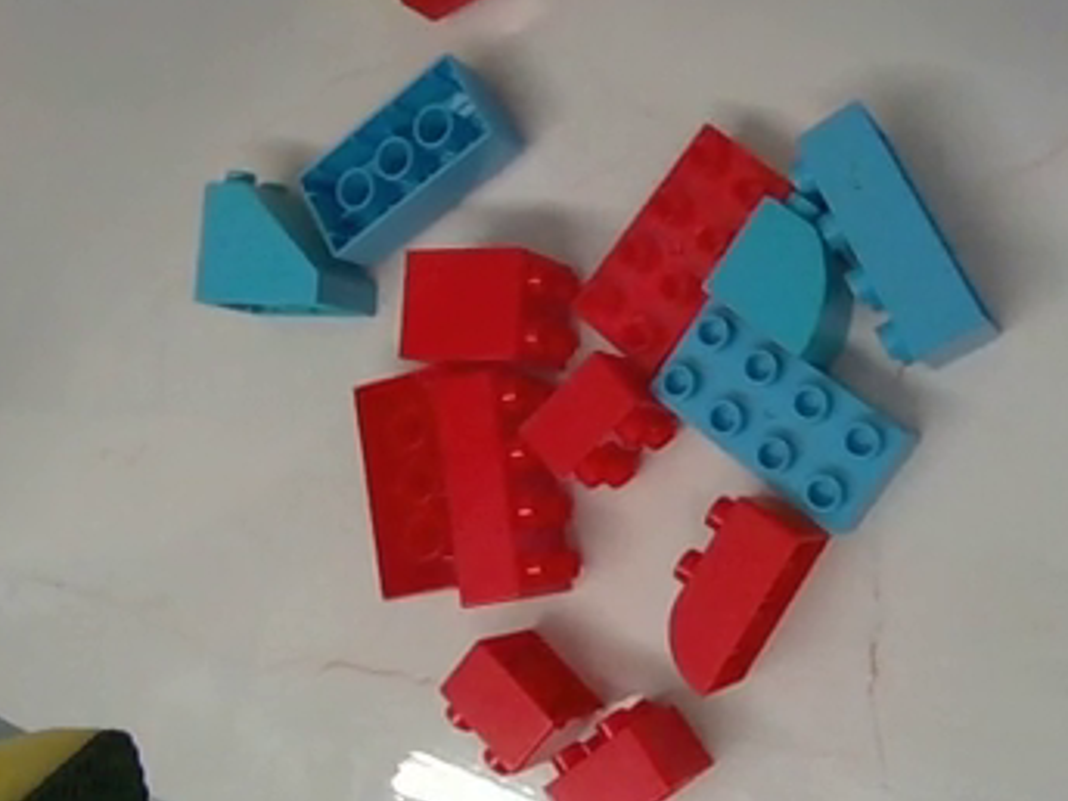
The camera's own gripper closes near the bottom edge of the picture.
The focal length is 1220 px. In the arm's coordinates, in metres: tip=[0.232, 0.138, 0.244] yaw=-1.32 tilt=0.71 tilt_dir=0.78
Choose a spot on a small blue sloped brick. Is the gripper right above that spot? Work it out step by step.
Small blue sloped brick: at (873, 221)
Going straight down, the gripper lands at: (981, 599)
Error right in the picture ~ -0.019 m
Error up in the picture ~ 0.093 m
Picture right, in the arm's axes = (cos(yaw), sin(yaw)) = (cos(-1.32), sin(-1.32)) = (0.248, -0.969)
Picture up, in the arm's axes = (-sin(yaw), cos(yaw)) = (0.969, 0.248)
Move = error right * picture right + error up * picture up = -0.019 * (0.248, -0.969) + 0.093 * (0.969, 0.248) = (0.085, 0.041) m
Target = tip + move = (0.232, 0.138) + (0.085, 0.041) = (0.317, 0.179) m
Distance to move = sqrt(0.085**2 + 0.041**2) = 0.094 m
Lined up (within 0.02 m)? 0.094 >= 0.02, so no
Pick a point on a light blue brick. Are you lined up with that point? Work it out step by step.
Light blue brick: at (262, 262)
Going straight down, the gripper lands at: (981, 599)
Error right in the picture ~ -0.204 m
Error up in the picture ~ 0.097 m
Picture right, in the arm's axes = (cos(yaw), sin(yaw)) = (cos(-1.32), sin(-1.32)) = (0.248, -0.969)
Picture up, in the arm's axes = (-sin(yaw), cos(yaw)) = (0.969, 0.248)
Move = error right * picture right + error up * picture up = -0.204 * (0.248, -0.969) + 0.097 * (0.969, 0.248) = (0.043, 0.222) m
Target = tip + move = (0.232, 0.138) + (0.043, 0.222) = (0.275, 0.360) m
Distance to move = sqrt(0.043**2 + 0.222**2) = 0.226 m
Lined up (within 0.02 m)? 0.226 >= 0.02, so no
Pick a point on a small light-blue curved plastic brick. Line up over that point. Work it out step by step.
Small light-blue curved plastic brick: at (777, 277)
Going straight down, the gripper lands at: (981, 599)
Error right in the picture ~ -0.042 m
Error up in the picture ~ 0.080 m
Picture right, in the arm's axes = (cos(yaw), sin(yaw)) = (cos(-1.32), sin(-1.32)) = (0.248, -0.969)
Picture up, in the arm's axes = (-sin(yaw), cos(yaw)) = (0.969, 0.248)
Move = error right * picture right + error up * picture up = -0.042 * (0.248, -0.969) + 0.080 * (0.969, 0.248) = (0.067, 0.061) m
Target = tip + move = (0.232, 0.138) + (0.067, 0.061) = (0.299, 0.199) m
Distance to move = sqrt(0.067**2 + 0.061**2) = 0.091 m
Lined up already (within 0.02 m)? 0.091 >= 0.02, so no
